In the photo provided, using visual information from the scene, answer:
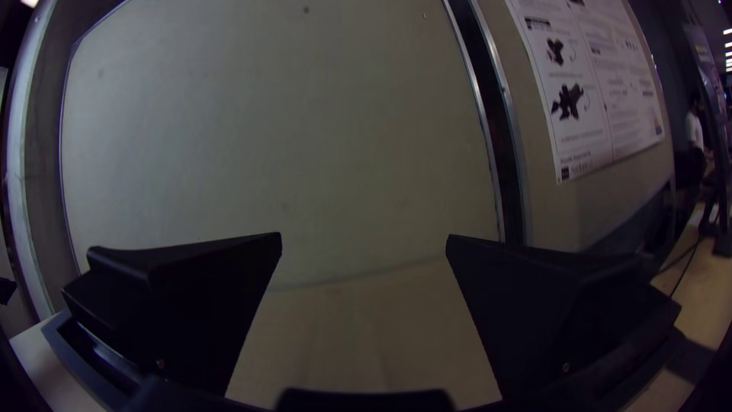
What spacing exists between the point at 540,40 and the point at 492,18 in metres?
0.171

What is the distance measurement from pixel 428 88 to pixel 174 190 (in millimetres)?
682

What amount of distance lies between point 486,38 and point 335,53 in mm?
398

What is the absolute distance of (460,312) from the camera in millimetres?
330

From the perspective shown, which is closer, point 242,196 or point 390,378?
point 390,378

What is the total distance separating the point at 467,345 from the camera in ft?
0.829

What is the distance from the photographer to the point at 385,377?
0.231m

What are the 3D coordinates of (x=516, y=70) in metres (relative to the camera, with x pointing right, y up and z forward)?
(0.405, 0.277, 0.576)

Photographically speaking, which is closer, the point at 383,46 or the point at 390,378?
the point at 390,378

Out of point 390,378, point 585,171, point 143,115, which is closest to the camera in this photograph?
point 390,378

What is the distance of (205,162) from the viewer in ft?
1.799

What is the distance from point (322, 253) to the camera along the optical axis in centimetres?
55.9

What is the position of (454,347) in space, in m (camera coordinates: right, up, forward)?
(0.109, -0.213, 0.257)

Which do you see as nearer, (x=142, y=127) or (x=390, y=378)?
(x=390, y=378)

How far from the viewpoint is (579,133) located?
592mm

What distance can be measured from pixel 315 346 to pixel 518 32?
0.867 m

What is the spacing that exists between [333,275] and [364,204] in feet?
0.576

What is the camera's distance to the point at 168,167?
540 mm

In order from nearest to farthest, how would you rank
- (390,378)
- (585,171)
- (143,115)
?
(390,378) < (143,115) < (585,171)

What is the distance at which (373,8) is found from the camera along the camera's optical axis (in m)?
0.576

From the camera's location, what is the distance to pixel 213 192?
0.549m

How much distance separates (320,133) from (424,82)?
268mm

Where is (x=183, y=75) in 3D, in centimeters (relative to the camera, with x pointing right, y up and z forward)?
(-48.6, 26.4, 54.4)
